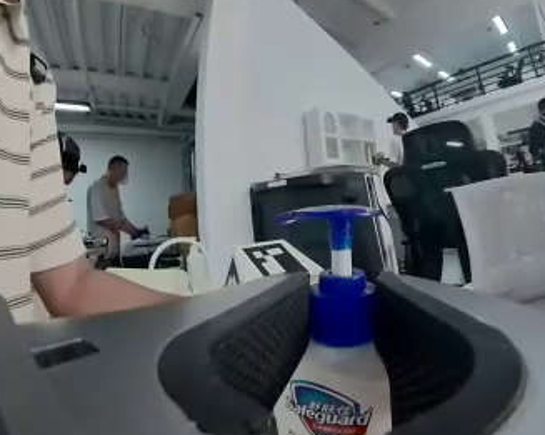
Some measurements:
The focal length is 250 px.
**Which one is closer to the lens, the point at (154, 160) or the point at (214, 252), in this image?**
the point at (214, 252)

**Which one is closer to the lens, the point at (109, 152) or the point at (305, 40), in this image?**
the point at (305, 40)

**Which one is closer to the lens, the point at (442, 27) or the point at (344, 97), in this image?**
the point at (344, 97)

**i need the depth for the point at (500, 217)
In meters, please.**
0.61 m

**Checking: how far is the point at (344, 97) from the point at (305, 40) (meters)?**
0.89 m

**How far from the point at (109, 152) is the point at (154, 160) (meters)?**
0.73 m

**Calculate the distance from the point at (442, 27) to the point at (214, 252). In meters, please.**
6.63 m

